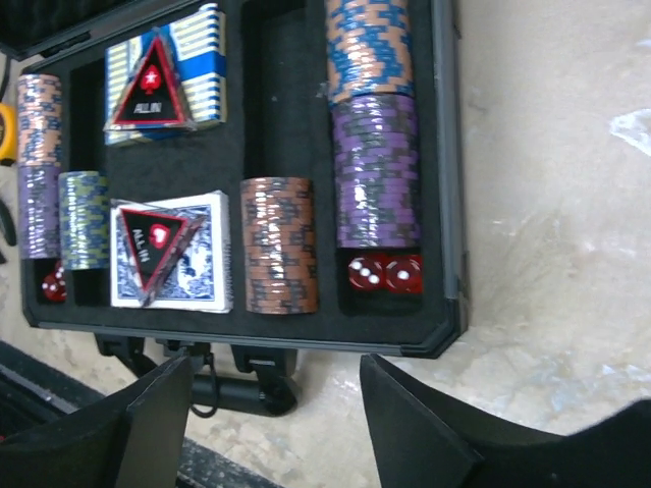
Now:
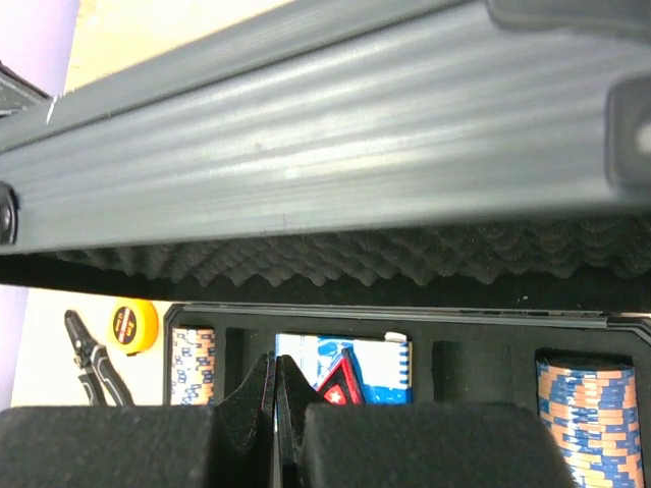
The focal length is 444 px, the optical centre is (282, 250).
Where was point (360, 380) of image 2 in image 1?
[175, 58]
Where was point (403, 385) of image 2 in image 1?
[212, 48]
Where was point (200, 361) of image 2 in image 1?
[43, 106]
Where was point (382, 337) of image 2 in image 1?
[196, 11]
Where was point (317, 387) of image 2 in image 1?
[136, 75]
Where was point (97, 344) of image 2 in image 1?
out of view
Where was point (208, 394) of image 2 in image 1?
[54, 142]
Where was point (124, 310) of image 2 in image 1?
out of view
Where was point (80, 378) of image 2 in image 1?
out of view
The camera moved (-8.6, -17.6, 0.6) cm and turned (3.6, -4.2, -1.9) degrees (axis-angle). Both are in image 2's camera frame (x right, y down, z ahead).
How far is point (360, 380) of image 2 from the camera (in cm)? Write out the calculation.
Same point in image 1: (175, 58)
Lens distortion: small
With the camera's turn undone = (175, 58) rotated by (-3.6, 4.2, 1.9) degrees = (217, 90)
Shift in y = 90 - 380 = -290 px
Pixels from centre = 90 - 250 = -160 px
Depth = (focal length * move down - pixels from centre * move ahead) / shift = (444 * (-17.6) - (-160) * 0.6) / (-290) = (-7814.4 - (-96)) / (-290) = -7718.4 / (-290) = 26.6 cm
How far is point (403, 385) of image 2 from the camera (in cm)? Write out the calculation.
Same point in image 1: (212, 48)
Lens distortion: small
With the camera's turn undone = (212, 48) rotated by (-3.6, 4.2, 1.9) degrees = (252, 81)
Shift in y = 81 - 385 = -304 px
Pixels from centre = 81 - 250 = -169 px
Depth = (focal length * move down - pixels from centre * move ahead) / shift = (444 * (-17.6) - (-169) * 0.6) / (-304) = (-7814.4 - (-101.4)) / (-304) = -7713 / (-304) = 25.4 cm
